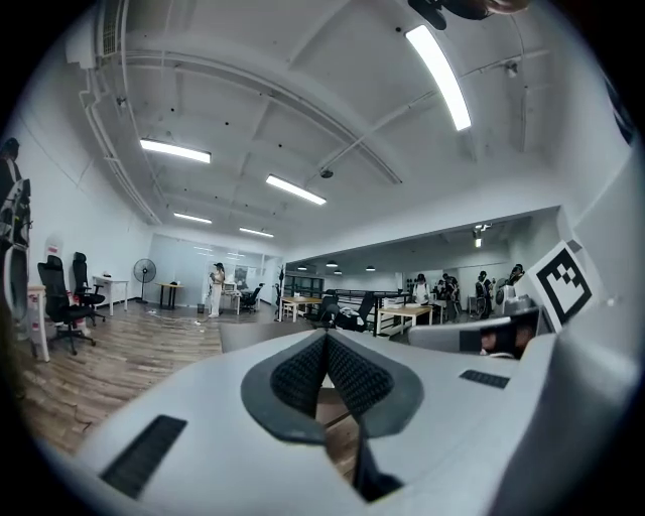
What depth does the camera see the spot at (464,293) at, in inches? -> 147.3 in
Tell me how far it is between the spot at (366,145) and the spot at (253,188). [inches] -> 123.4 in
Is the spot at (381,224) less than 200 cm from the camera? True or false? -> false
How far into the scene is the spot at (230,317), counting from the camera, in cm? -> 386.0 cm
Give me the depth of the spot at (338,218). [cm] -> 426.9 cm
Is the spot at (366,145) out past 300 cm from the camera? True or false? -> false
